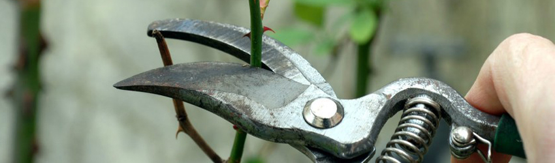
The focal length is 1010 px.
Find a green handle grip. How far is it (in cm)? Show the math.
Location: (508, 137)
Edge pixels: (501, 115), (514, 155)
Span in the image = sqrt((514 - 501)^2 + (155 - 115)^2) = 42 px
Physical span: about 1.3 cm
Distance from the camera = focal length * physical span / span in the image = 1010 * 1.3 / 42 = 31.3 cm
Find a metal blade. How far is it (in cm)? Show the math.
Location: (215, 83)
Edge pixels: (113, 85), (305, 88)
Span in the image = sqrt((305 - 113)^2 + (88 - 85)^2) = 192 px
Physical span: about 6.1 cm
Distance from the camera = focal length * physical span / span in the image = 1010 * 6.1 / 192 = 32.1 cm
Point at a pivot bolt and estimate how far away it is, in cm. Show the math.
Location: (322, 113)
Edge pixels: (302, 112), (343, 113)
Span in the image = sqrt((343 - 302)^2 + (113 - 112)^2) = 41 px
Physical span: about 1.3 cm
Distance from the camera = focal length * physical span / span in the image = 1010 * 1.3 / 41 = 32.0 cm
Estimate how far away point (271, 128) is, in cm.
31.4
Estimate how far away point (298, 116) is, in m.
0.320
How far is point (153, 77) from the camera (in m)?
0.315
